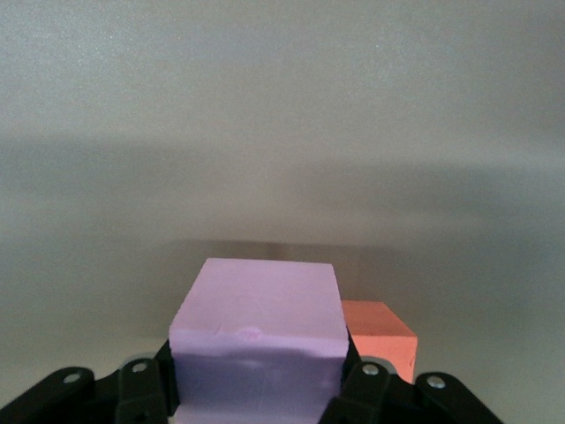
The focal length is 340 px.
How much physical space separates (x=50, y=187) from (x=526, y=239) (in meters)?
0.311

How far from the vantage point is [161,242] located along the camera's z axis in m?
0.219

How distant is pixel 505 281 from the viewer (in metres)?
0.242

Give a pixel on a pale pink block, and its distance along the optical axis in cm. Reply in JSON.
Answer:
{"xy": [257, 319], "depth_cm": 12.2}

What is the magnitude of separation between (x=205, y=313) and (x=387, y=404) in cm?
6.7

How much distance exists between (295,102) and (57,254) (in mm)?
177

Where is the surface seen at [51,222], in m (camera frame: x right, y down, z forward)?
(-0.145, 0.004, 0.211)

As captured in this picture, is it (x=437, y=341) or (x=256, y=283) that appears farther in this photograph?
(x=437, y=341)

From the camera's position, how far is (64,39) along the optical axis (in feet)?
0.597

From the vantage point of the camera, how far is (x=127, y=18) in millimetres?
181

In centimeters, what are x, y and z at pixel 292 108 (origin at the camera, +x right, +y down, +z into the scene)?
(0.4, -6.3, 20.0)

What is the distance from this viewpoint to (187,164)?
0.676 ft

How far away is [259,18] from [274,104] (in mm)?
46

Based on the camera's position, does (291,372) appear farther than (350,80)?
No

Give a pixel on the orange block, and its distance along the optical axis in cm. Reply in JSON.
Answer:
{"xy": [379, 340], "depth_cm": 18.2}

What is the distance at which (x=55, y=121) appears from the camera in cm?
19.4

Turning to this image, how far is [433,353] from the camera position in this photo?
257mm

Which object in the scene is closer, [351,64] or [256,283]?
[256,283]

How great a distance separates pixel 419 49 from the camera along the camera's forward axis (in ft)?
0.639
